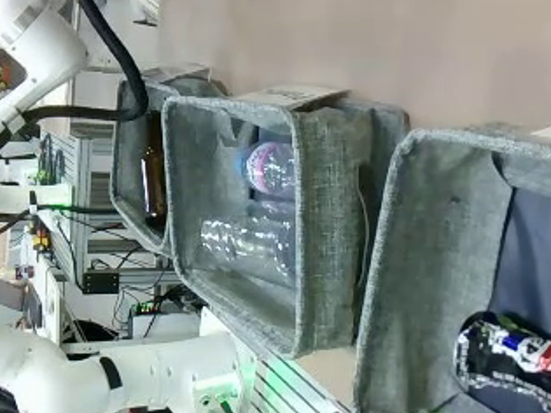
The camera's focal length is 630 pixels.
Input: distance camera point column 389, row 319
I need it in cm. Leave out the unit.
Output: 44.6
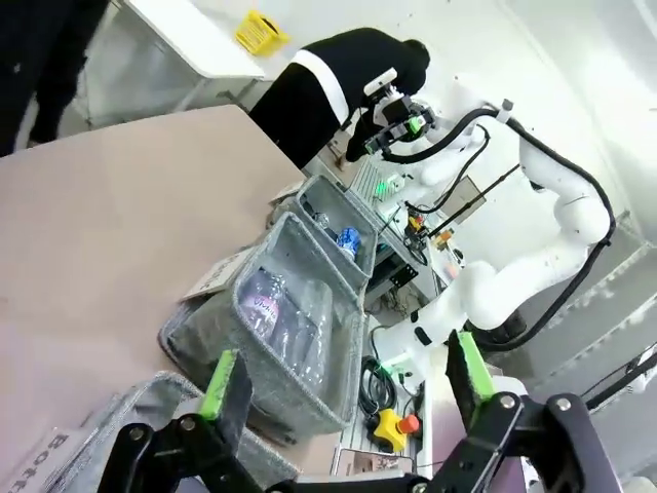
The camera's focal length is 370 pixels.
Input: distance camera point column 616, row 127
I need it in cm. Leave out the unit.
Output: 247.3
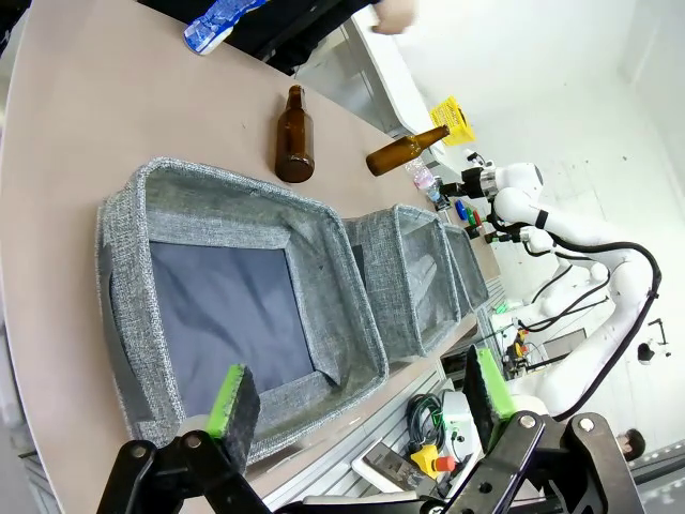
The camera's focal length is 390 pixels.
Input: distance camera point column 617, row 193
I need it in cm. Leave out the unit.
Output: 272.4
